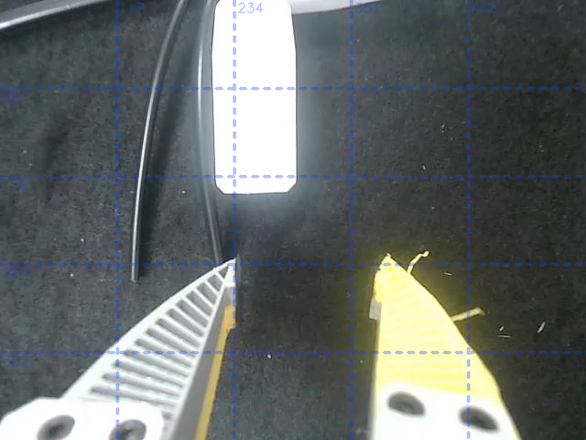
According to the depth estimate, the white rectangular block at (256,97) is 10.6 cm from the camera.
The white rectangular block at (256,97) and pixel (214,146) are 1.6 cm apart.
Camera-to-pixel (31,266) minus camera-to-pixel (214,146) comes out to 3.3 cm.
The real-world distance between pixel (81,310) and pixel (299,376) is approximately 7.7 cm.
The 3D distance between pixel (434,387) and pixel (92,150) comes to 12.0 cm.
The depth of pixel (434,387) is 8.3 cm.
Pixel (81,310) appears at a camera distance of 14.2 cm.
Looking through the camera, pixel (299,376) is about 14.4 cm away.
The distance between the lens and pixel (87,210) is 13.8 cm.
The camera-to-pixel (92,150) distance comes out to 13.6 cm.
